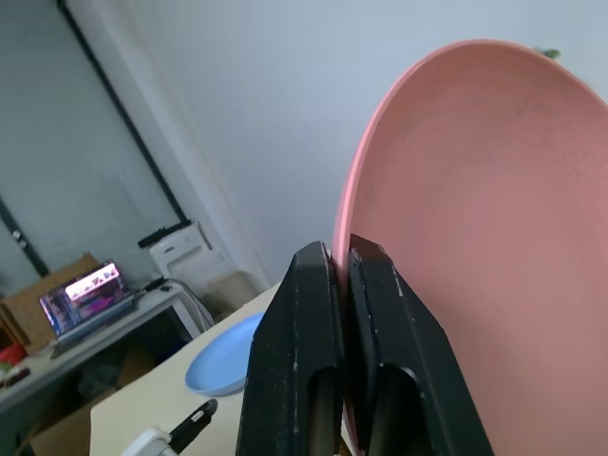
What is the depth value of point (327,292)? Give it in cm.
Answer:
approximately 7 cm
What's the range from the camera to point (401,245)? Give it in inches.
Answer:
approximately 5 in
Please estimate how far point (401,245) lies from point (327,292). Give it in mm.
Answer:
approximately 58 mm
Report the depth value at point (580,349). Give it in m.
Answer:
approximately 0.14 m
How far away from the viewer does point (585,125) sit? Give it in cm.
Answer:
approximately 16 cm
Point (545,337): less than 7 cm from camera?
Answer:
no
